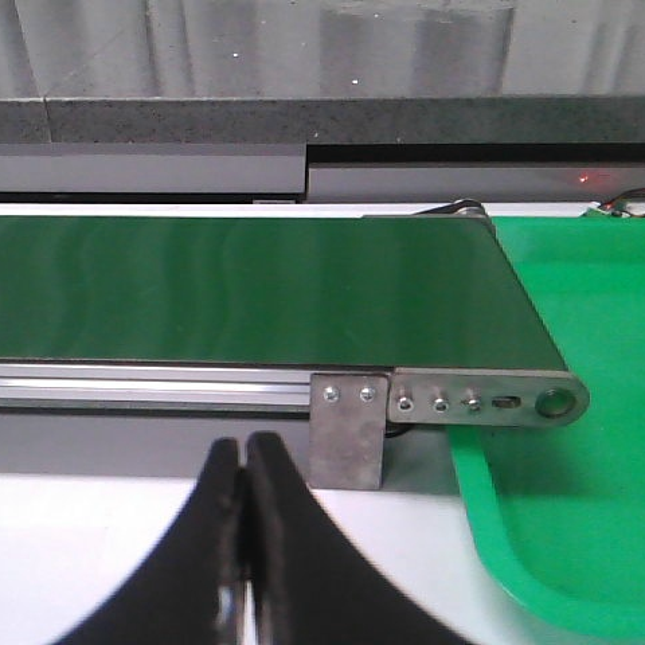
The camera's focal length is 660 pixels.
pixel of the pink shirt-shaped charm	Not in view.
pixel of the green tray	(581, 457)
